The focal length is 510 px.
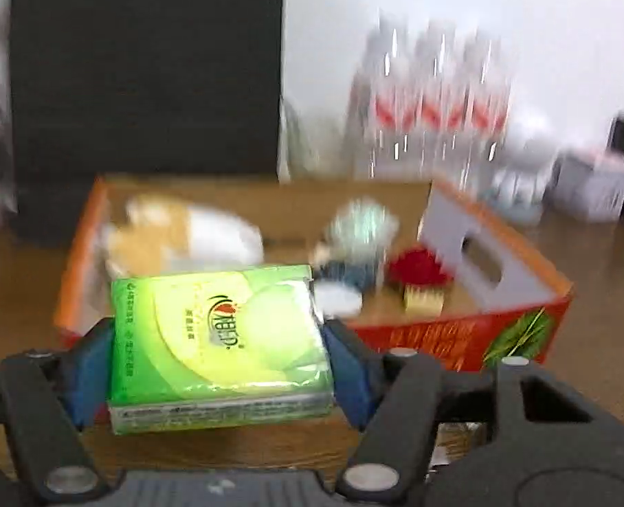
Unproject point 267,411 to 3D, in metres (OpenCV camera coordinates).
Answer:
(-0.010, 0.040, 0.126)

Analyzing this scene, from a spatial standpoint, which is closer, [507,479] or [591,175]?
[507,479]

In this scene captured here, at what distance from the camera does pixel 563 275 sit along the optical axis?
511mm

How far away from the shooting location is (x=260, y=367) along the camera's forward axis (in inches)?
5.06

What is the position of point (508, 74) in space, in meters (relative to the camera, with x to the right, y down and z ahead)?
(0.269, -0.227, 0.616)

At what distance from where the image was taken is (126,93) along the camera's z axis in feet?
1.364

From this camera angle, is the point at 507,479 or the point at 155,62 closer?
the point at 507,479

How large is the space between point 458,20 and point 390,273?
0.338m

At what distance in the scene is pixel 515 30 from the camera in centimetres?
58.7

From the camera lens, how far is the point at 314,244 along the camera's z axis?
51.1 centimetres

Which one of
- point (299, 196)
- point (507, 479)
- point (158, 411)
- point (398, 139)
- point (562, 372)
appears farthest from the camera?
point (398, 139)

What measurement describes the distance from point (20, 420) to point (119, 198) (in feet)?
1.295

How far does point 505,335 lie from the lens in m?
0.325

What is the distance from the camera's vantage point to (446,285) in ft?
1.448

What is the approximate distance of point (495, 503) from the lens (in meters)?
0.057

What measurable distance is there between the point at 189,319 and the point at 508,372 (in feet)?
0.276

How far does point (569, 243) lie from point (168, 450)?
0.521 m

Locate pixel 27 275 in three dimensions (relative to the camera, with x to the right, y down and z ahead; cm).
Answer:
(-25.2, 2.4, 40.7)

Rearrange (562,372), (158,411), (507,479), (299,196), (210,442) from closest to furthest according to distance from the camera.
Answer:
(507,479) < (158,411) < (210,442) < (562,372) < (299,196)

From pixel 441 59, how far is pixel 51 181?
444mm

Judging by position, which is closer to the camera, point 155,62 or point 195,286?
point 195,286

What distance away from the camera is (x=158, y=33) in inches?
15.74

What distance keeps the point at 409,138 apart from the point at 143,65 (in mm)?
304
